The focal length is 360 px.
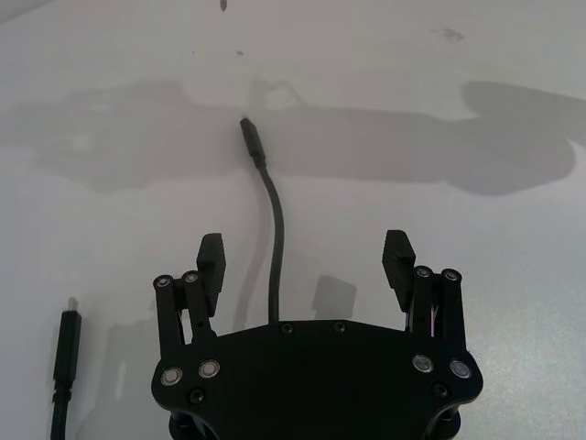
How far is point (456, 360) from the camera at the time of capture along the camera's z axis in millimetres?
103

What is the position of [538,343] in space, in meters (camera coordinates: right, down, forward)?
(0.144, 0.071, 0.208)

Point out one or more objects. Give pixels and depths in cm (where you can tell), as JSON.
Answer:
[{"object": "cable", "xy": [277, 238]}, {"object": "counter", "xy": [494, 238], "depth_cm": 24.2}]

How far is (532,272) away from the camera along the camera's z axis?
231 millimetres

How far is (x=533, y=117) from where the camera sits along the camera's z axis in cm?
30.5

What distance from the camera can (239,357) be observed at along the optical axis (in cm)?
10.4

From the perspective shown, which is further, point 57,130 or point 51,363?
point 57,130

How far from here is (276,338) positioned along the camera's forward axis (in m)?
0.110

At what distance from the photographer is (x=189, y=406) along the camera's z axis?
0.092 metres

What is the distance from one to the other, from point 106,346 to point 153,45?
11.56 inches

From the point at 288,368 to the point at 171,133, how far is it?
232 millimetres

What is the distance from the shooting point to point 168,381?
0.098m

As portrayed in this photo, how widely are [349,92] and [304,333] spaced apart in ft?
0.848

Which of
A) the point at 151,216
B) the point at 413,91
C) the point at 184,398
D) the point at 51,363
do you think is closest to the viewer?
the point at 184,398

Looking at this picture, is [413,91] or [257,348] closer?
[257,348]

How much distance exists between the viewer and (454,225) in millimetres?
246

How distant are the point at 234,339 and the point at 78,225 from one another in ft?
0.549

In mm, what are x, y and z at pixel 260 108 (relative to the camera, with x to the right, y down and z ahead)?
(-27, -95, 304)
